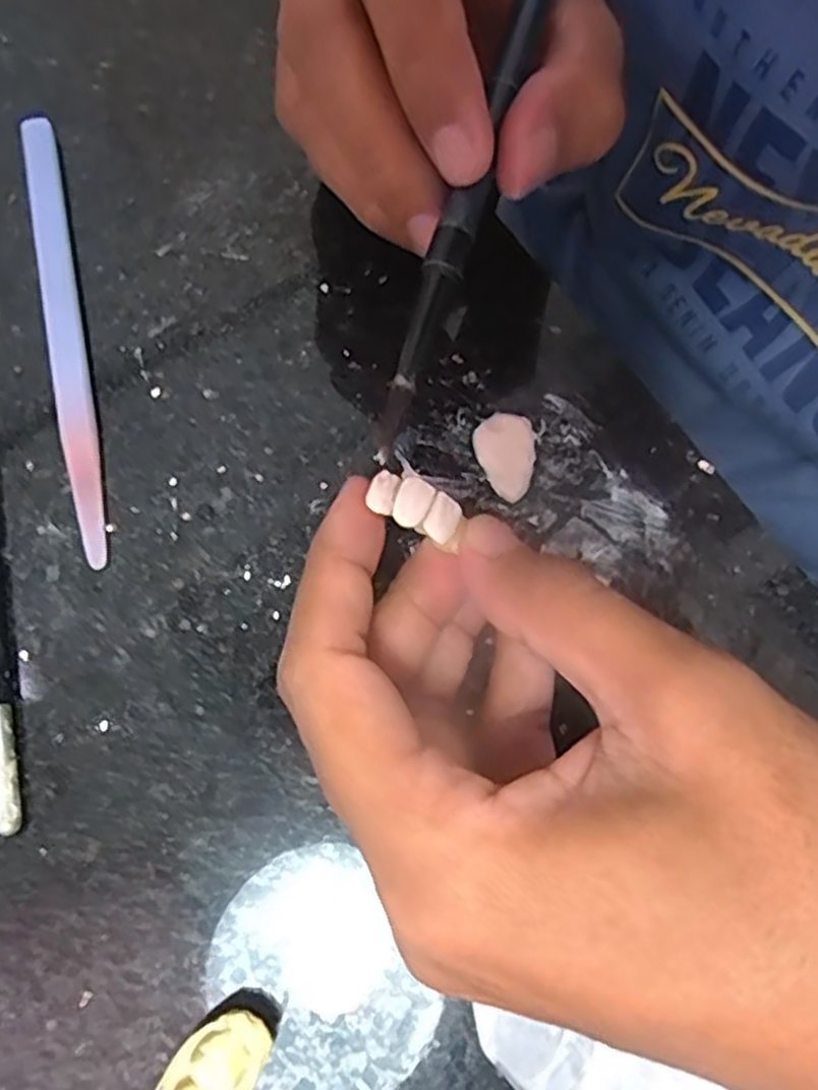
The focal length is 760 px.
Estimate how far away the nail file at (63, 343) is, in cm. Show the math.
Edge pixels: (35, 117), (98, 571)
Actual span ~ 12.7 cm
Apparent span = sqrt((98 - 35)**2 + (571 - 117)**2) = 458 px
Depth = focal length * actual span / apparent span = 760 * 12.7 / 458 = 21.1 cm
